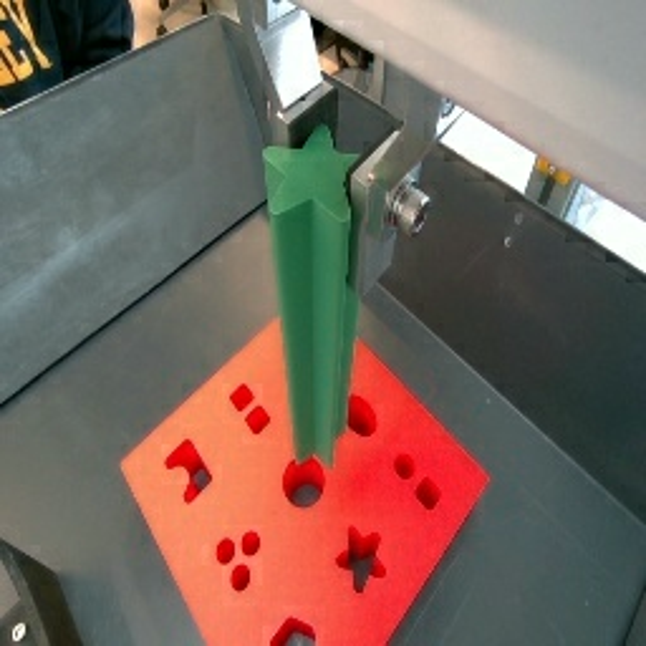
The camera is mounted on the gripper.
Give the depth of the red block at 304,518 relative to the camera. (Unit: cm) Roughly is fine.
Roughly 32 cm.
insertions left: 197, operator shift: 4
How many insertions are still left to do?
There are 197 insertions left to do.
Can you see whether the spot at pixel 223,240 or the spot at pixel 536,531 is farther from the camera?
The spot at pixel 223,240.
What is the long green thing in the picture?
A star-shaped peg
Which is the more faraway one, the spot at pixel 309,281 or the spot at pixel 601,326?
The spot at pixel 601,326.
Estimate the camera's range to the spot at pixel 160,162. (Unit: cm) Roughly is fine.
Roughly 51 cm.
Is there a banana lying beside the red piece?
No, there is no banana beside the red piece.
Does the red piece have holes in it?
Yes, several holes
